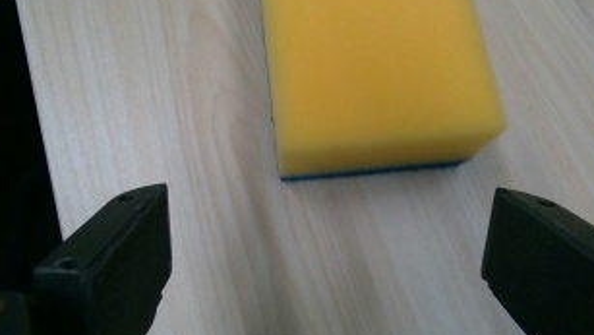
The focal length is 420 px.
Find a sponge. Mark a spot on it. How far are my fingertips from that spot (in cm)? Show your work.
Where the fingertips would meet: at (318, 208), depth ≈ 11.2 cm
Sponge: at (370, 51), depth ≈ 12.9 cm
Forward = object depth − fingertip depth = 12.9 − 11.2 = 1.7 cm
Right of the fingertips ≈ 1.7 cm
Down from the fingertips ≈ -4.7 cm
Distance = √(forward² + right² + down²) = √(1.7² + 1.7² + (-4.7)²) = 5.3 cm
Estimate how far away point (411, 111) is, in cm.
12.4
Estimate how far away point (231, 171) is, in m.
0.15
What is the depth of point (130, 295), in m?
0.07
